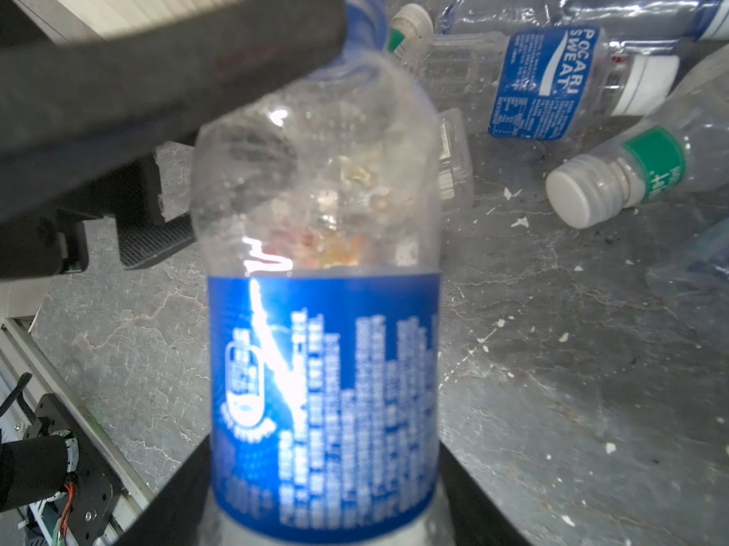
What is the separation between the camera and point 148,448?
0.982 feet

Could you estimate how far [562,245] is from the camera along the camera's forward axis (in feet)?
0.78

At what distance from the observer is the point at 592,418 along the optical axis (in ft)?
0.69

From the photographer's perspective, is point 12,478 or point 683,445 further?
point 12,478

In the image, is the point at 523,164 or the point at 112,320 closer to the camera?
the point at 523,164

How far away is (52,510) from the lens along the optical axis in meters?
0.30

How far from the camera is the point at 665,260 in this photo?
0.717 ft

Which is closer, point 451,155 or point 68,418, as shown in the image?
point 451,155

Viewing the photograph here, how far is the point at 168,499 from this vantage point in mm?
61

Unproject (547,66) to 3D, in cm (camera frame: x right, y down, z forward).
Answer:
(11.0, -11.9, 20.6)

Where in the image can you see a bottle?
(320, 378)

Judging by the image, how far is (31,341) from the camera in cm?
41.6

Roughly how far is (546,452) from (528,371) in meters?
0.04

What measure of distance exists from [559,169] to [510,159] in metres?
0.06

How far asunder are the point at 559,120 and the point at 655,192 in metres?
0.07

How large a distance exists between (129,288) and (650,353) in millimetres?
507

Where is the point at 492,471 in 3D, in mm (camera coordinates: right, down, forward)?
(83, 123, 215)

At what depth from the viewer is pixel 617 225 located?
0.23 meters
